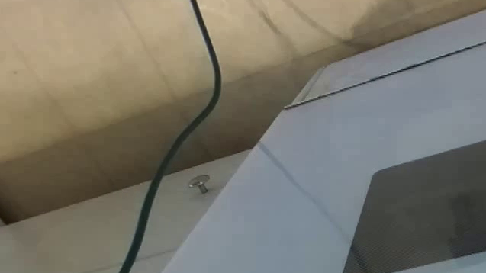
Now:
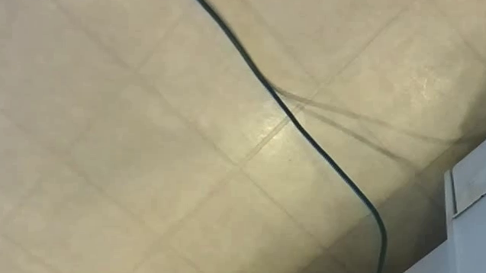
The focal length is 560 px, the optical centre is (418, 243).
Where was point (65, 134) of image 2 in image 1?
out of view
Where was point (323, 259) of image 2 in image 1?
[172, 109]
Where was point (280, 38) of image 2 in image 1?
out of view
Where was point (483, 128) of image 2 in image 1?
[375, 39]
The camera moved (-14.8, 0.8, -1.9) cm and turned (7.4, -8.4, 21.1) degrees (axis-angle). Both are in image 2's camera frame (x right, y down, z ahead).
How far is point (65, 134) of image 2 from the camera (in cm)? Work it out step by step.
In image 1: out of view, so can't triangulate
Depth ≈ 104.6 cm
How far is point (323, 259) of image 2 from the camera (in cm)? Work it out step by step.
In image 1: (172, 109)
Lens distortion: small
With the camera's turn undone = (172, 109) rotated by (-7.4, 8.4, -21.1) degrees = (249, 263)
Disparity in x = 249 − 323 = -74 px
Pixels from centre = 249 − 418 = -169 px
Depth = (focal length × move right − pixels from centre × move ahead) / disparity = (560 × (-14.8) − (-169) × (-1.9)) / (-74) = (-8288 − 321.1) / (-74) = -8609.1 / (-74) = 116.3 cm
